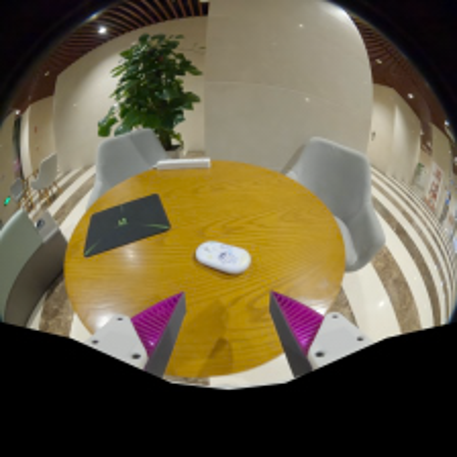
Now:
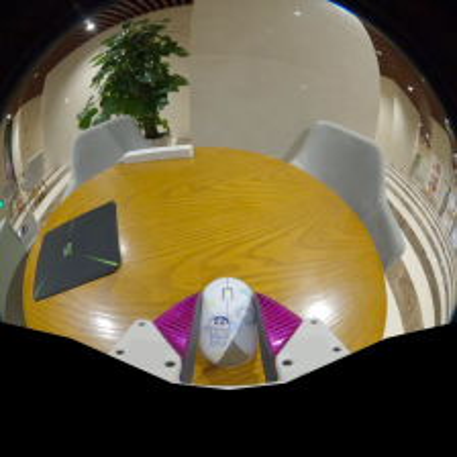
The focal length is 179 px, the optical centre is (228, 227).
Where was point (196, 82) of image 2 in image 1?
[210, 104]
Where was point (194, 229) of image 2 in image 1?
[217, 210]
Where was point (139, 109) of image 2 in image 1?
[158, 123]
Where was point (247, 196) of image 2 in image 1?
[249, 194]
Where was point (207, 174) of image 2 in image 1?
[222, 179]
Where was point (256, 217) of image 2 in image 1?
[254, 205]
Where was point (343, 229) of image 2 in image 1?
[314, 214]
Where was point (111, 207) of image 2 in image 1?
[155, 196]
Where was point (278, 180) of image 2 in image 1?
[271, 184]
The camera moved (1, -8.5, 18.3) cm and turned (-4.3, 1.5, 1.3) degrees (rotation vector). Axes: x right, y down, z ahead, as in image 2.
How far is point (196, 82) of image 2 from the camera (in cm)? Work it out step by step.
Match in image 1: (210, 104)
Lens distortion: too large to triangulate
Depth by eye ≈ 67.9 cm
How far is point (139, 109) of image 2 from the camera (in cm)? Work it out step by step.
Match in image 1: (158, 123)
Lens distortion: too large to triangulate
Depth by eye ≈ 106.5 cm
